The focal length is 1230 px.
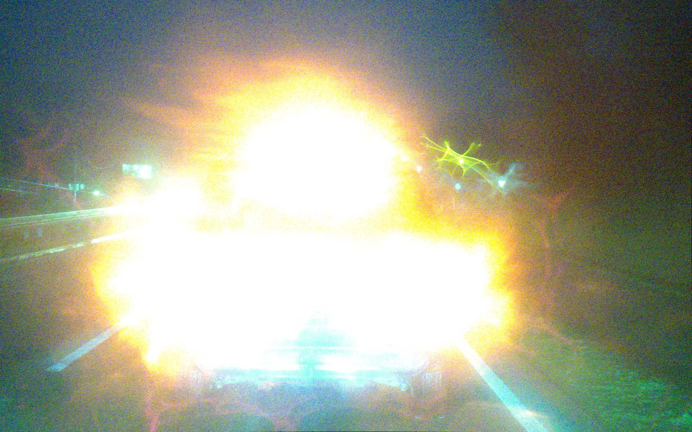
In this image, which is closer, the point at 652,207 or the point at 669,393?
the point at 669,393

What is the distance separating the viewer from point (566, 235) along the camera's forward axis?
3583cm

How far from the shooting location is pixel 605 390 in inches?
342

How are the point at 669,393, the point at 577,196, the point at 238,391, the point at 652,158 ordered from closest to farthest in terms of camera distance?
the point at 238,391 < the point at 669,393 < the point at 652,158 < the point at 577,196

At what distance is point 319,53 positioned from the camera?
7.20 meters

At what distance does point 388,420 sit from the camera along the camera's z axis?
7591mm

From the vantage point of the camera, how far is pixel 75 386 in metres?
9.35

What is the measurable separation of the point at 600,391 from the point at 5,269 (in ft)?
47.7

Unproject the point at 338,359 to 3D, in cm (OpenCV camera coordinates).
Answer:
(-3, 85, 714)

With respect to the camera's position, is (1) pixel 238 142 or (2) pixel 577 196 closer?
(1) pixel 238 142

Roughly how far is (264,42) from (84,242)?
2377 cm

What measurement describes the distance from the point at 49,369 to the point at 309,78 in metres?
4.22

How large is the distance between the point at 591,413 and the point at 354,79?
2.73 metres

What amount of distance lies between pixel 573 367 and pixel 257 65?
4.09 metres

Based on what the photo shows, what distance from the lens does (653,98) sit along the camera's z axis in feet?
106

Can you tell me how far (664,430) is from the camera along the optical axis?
23.9ft

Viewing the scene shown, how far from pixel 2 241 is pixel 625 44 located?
20.3 metres

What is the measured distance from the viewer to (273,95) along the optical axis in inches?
282

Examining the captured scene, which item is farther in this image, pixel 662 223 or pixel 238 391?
pixel 662 223

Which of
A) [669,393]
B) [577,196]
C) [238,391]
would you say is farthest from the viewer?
[577,196]

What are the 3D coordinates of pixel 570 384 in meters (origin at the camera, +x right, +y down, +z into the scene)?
(1.68, 1.28, 9.18)

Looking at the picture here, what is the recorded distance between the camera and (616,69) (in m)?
40.8

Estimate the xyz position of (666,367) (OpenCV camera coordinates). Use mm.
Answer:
(2450, 1176, 9377)
